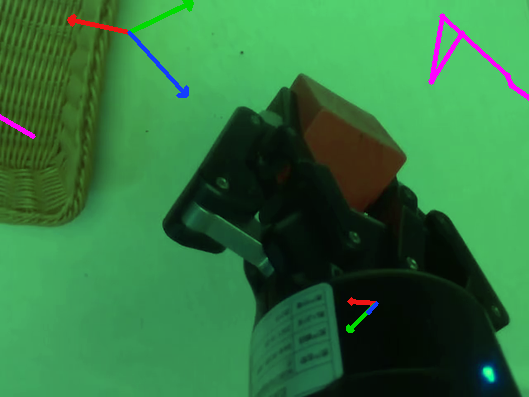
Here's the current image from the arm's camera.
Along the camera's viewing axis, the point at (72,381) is 24.2 inches out.
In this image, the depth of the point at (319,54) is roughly 18.3 inches.
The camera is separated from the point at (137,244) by 21.1 inches.
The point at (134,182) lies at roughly 19.9 inches from the camera.
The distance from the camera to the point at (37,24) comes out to 16.5 inches.
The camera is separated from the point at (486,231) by 22.5 inches.
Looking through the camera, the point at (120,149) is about 19.2 inches away.
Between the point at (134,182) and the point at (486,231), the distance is 15.3 inches.
